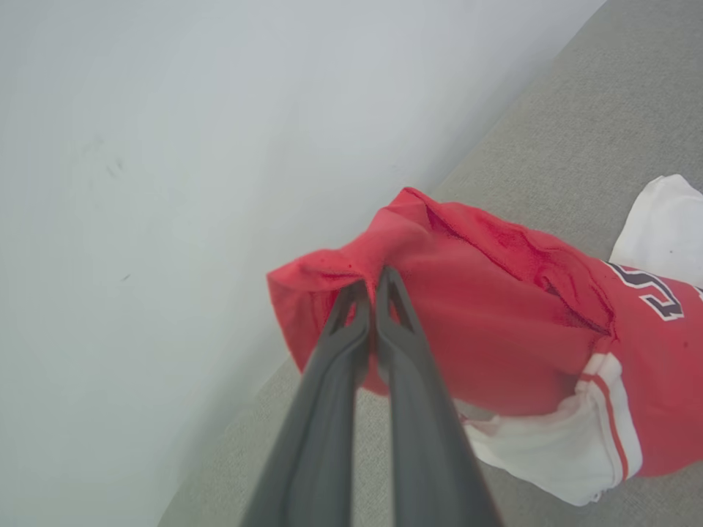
Question: is pixel (242,458) closer than 660 mm to the camera
Answer: yep

Question: please estimate depth for pixel (214,457)
(Unit: millimetres) Use a full sentence.
Answer: Pixel (214,457) lies at roughly 447 mm from the camera.

Question: What's the range from the camera to pixel (425,67) in millimetres? Use a full sentence.
Answer: From the lens, pixel (425,67) is about 558 mm away.

Question: Is pixel (589,110) further back in the scene than pixel (687,394)?
Answer: yep

Question: How far is it from pixel (214,457) over to pixel (589,110) in millimetres? Use a full sentence.
Answer: The estimated distance from pixel (589,110) to pixel (214,457) is 620 mm.

Question: Let me know whether pixel (695,459) is farther from the camera than 300 mm.
Answer: nope

Question: Distance of pixel (698,364) from the lens in millimetres? Use a full sentence.
Answer: The distance from the camera to pixel (698,364) is 174 mm.

